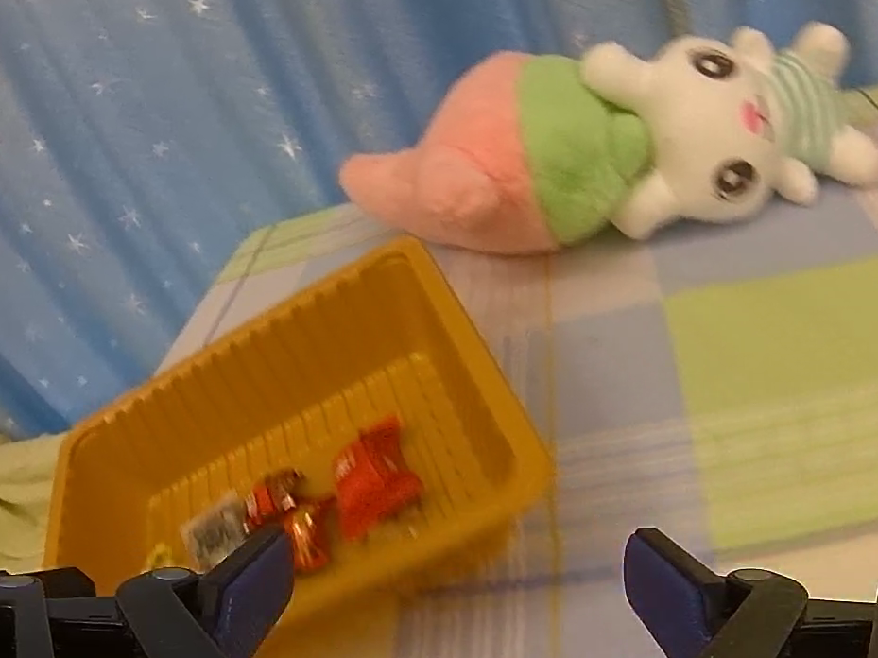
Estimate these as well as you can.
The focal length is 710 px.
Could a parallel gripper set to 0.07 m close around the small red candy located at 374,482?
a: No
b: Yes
b: Yes
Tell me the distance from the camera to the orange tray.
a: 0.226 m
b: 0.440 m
b: 0.440 m
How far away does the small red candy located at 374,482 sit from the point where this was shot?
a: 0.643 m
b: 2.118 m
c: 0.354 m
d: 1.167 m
c: 0.354 m
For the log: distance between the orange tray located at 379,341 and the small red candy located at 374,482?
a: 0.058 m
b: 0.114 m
b: 0.114 m
